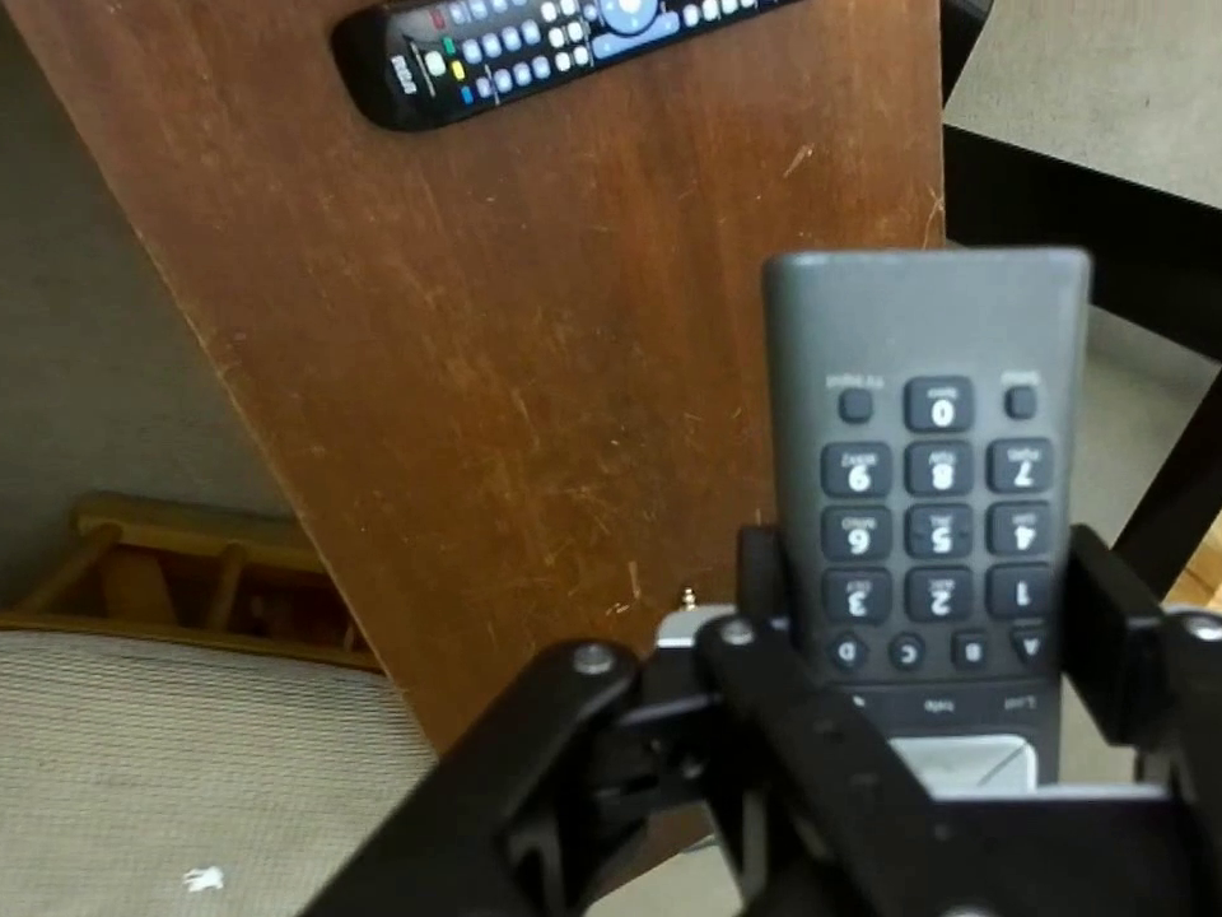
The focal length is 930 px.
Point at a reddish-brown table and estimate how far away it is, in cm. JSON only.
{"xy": [502, 358], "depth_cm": 45.8}
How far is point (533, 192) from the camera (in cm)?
42.9
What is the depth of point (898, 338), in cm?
13.9
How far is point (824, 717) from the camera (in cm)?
9.9
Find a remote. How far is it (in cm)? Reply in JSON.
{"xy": [932, 484], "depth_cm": 14.4}
